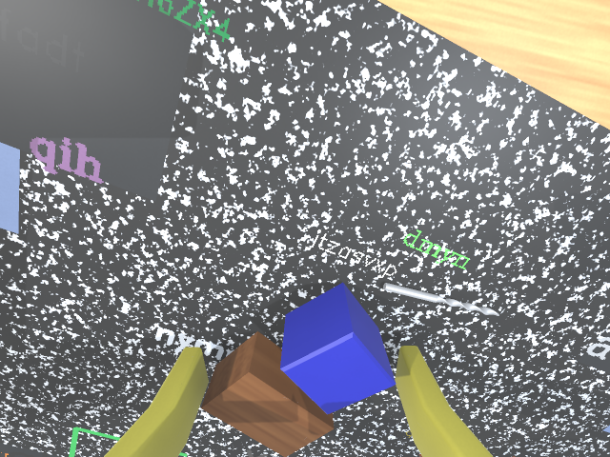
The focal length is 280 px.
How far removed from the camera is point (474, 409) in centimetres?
15.1

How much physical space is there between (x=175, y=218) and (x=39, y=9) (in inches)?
2.77

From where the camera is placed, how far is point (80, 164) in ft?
0.325

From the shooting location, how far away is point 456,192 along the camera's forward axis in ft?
0.336

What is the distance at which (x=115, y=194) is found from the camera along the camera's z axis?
0.104 metres

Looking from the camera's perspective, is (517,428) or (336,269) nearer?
(336,269)

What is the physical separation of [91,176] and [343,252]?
9.7 cm

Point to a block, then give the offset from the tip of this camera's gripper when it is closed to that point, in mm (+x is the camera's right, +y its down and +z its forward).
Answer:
[264,399], offset (-15, 9, -10)

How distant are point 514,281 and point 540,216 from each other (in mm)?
29

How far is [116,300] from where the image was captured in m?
0.123

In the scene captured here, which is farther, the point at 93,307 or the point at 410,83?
the point at 93,307

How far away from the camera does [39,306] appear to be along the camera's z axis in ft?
0.409

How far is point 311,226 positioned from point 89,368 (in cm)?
13.5

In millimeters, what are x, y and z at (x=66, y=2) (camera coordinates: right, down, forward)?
(-68, -65, 80)

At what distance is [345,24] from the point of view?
8.2cm

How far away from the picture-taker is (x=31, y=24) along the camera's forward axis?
3.25 inches

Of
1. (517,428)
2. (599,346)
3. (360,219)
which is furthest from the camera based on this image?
(517,428)

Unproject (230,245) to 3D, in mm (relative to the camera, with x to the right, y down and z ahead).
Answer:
(-30, 7, 112)
